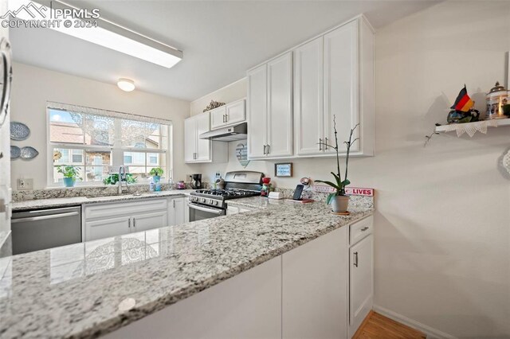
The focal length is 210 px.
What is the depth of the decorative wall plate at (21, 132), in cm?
253.5
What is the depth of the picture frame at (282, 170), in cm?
261.7
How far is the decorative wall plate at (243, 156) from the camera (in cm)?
318.8
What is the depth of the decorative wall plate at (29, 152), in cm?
260.0
